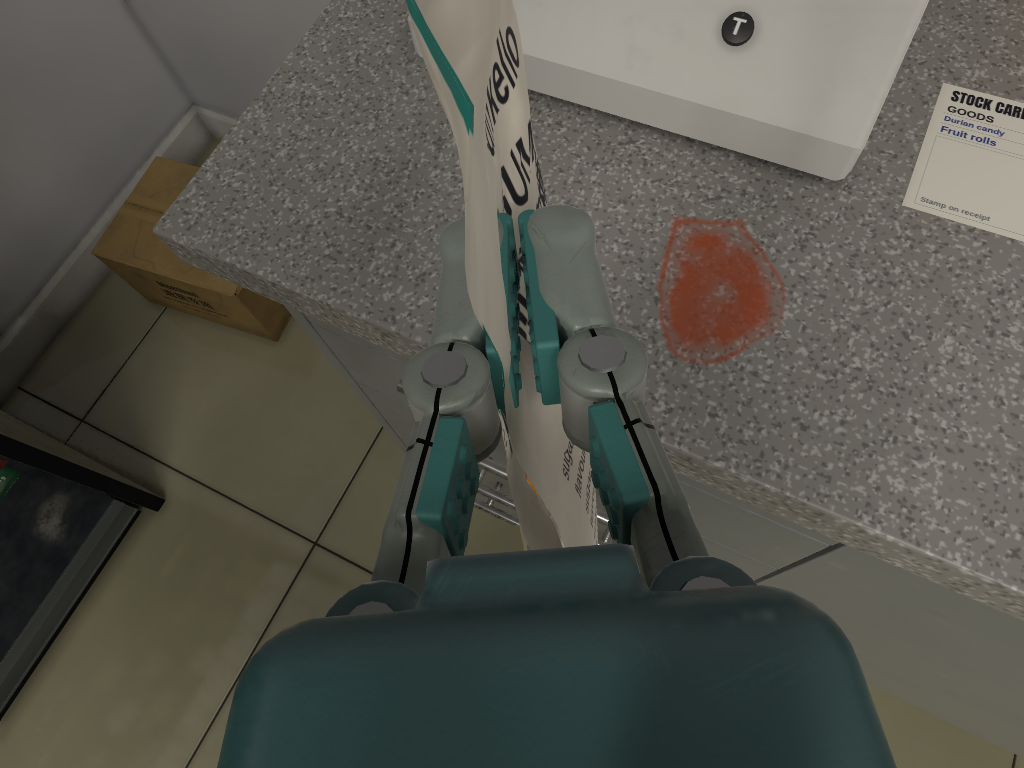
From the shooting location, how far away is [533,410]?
0.412 ft

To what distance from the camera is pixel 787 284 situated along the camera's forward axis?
1.276 feet

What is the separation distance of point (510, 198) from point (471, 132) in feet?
0.262

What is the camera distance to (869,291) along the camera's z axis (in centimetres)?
38.3

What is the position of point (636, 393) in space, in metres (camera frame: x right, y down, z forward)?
(0.018, 0.001, 0.094)

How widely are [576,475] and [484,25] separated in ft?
0.272

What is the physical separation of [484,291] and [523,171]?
0.226 feet

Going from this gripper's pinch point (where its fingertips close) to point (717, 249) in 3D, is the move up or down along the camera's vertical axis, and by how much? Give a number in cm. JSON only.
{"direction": "up", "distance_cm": 6.3}

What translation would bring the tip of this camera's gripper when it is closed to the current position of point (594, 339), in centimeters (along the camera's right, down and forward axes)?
(1.0, 1.2, -2.3)

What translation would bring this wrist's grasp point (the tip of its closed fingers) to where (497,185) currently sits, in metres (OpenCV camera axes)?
(-0.004, -0.016, -0.006)

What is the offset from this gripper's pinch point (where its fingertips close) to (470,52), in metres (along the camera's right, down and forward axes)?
(-0.007, -0.025, -0.032)

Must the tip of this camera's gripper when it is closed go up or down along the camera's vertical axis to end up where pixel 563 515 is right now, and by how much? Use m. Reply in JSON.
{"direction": "down", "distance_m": 0.043}

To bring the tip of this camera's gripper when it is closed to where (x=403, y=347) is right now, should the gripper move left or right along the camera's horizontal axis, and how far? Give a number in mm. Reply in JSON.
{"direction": "left", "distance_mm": 70}

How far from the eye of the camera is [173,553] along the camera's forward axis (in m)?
1.293

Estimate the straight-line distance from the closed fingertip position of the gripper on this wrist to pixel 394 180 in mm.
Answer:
354

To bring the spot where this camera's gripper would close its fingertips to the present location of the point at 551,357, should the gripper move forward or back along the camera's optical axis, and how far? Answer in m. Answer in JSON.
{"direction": "back", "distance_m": 0.018}

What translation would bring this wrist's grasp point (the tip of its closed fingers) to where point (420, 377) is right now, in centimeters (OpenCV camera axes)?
(-1.5, 1.7, -2.3)

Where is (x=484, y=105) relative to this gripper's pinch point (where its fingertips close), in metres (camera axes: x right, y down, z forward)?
(-0.006, -0.023, -0.020)

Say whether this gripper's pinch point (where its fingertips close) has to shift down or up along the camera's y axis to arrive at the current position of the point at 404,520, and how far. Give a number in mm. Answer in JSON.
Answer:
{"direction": "down", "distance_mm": 35}

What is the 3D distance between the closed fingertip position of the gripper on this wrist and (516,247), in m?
0.019
